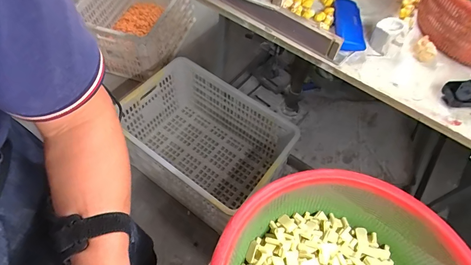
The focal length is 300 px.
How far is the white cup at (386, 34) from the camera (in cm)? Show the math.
Edge pixels: (398, 17), (380, 55)
Actual span: about 8.2 cm
Span in pixels = sqrt((398 - 380)^2 + (55 - 17)^2) = 42 px
Depth = focal length * actual span / span in pixels = 300 * 8.2 / 42 = 58.6 cm
